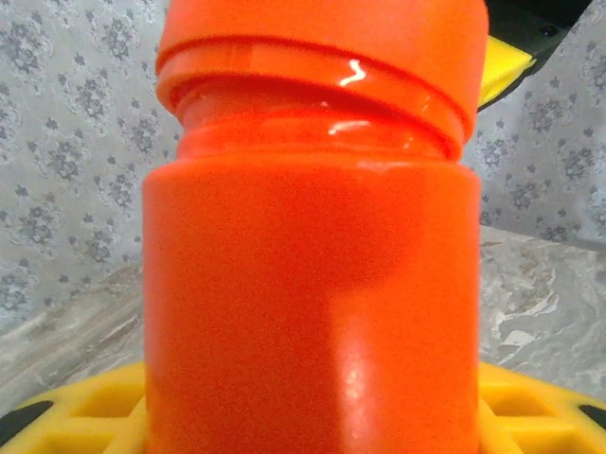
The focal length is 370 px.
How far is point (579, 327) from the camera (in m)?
0.40
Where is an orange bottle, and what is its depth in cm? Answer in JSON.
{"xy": [310, 218], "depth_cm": 4.6}
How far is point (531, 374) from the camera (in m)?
0.35
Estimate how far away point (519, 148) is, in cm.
58.1
